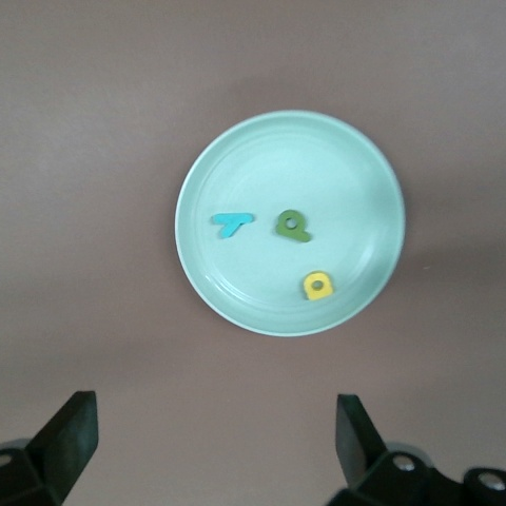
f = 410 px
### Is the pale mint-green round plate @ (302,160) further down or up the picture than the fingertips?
Up.

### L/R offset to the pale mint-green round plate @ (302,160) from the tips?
61mm right.

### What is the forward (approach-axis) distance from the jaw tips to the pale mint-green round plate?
210mm.

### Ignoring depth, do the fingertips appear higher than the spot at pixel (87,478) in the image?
Yes.

